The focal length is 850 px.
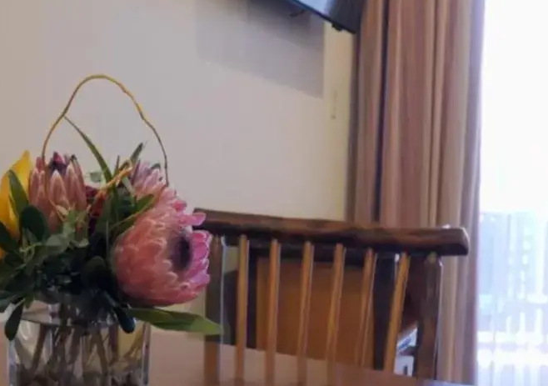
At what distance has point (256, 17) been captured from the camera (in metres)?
2.48

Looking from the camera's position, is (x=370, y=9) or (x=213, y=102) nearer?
(x=213, y=102)

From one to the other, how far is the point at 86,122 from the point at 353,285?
988 mm

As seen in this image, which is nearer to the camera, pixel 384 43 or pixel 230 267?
pixel 230 267

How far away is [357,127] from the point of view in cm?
337

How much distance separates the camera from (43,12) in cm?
156

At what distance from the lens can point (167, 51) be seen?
198 cm

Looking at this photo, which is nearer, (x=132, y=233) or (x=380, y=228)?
(x=132, y=233)

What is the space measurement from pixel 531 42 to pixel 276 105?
1292 millimetres

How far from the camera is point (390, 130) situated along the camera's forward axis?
3.26 meters

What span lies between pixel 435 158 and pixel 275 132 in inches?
34.3

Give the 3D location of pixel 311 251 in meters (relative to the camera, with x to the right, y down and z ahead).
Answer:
(0.06, 0.10, 1.42)

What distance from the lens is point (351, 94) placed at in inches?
134

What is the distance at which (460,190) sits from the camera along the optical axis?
3.25m

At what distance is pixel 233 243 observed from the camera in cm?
155

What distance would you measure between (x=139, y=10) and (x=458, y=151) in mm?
1713

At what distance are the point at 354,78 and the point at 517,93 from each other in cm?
63

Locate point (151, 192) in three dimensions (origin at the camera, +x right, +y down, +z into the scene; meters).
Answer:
(-0.11, 0.00, 0.74)

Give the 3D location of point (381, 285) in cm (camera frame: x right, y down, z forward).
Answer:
(31, 27, 254)

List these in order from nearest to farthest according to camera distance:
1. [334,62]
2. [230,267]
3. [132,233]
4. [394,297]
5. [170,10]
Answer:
[132,233], [394,297], [170,10], [230,267], [334,62]

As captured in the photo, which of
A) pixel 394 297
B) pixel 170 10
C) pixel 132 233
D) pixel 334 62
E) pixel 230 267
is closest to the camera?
pixel 132 233

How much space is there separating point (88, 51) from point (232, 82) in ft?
2.28

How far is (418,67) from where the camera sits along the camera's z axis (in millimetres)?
3284
